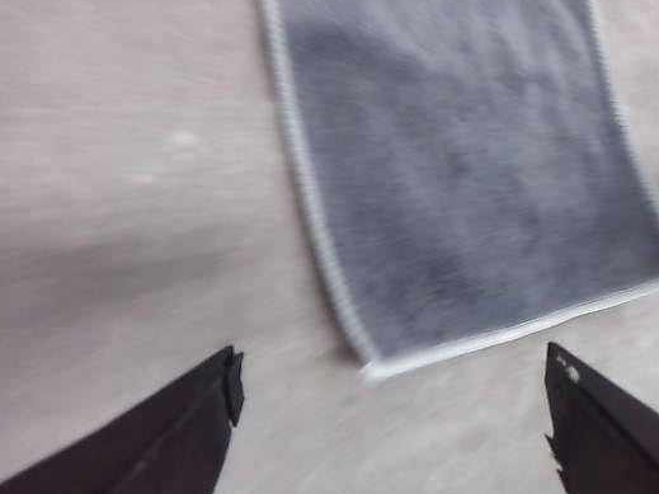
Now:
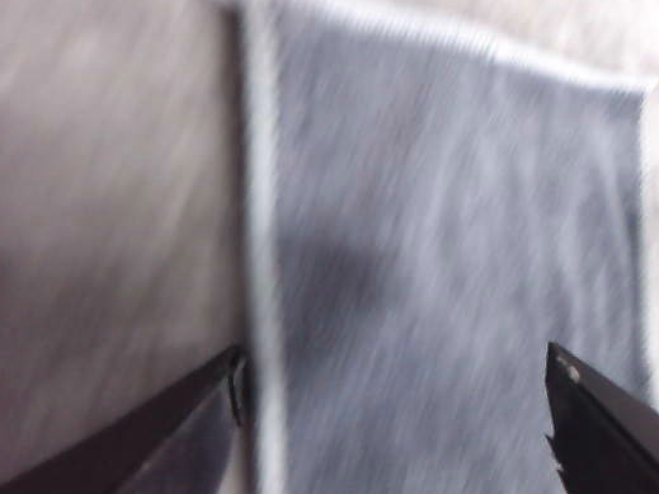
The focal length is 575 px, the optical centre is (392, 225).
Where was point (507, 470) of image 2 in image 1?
[467, 142]
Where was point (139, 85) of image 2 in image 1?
out of view
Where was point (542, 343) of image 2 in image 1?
[492, 78]
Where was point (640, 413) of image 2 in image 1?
on the gripper
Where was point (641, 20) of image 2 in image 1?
out of view
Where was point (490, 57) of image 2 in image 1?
out of view
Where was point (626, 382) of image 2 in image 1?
[597, 129]
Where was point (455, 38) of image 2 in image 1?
out of view
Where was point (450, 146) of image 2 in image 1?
out of view
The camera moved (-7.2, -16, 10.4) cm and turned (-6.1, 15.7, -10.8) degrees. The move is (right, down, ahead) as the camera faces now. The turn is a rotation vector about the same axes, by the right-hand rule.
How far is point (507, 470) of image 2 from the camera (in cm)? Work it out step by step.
In image 1: (467, 142)
Lens distortion: small
With the camera's turn undone = (467, 142) rotated by (6.1, -15.7, 10.8) degrees = (330, 79)
Shift in y = 79 - 470 = -391 px
Pixels from centre = 79 - 225 = -146 px
Depth = (focal length · move down - pixels from centre · move ahead) / shift = (575 · (-16) - (-146) · 10.4) / (-391) = (-9200 - (-1518.4)) / (-391) = -7681.6 / (-391) = 19.6 cm
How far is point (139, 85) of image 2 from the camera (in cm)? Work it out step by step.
In image 1: out of view, so can't triangulate
Estimated depth ≈ 11.3 cm
